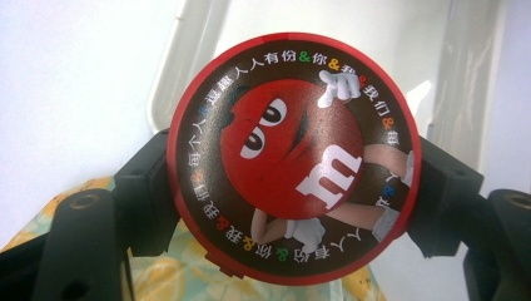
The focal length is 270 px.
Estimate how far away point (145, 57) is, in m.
0.23
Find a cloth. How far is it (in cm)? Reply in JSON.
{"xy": [175, 276], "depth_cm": 18.1}
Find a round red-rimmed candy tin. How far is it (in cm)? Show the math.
Location: (293, 144)
Edges: (168, 158), (420, 158)
Size in pixels = 420 − 168 = 252 px
Real size ≈ 7.3 cm
Distance = focal length × real size ÷ size in pixels = 270 × 7.3 ÷ 252 = 7.8 cm
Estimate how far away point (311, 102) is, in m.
0.08
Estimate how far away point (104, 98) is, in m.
0.23
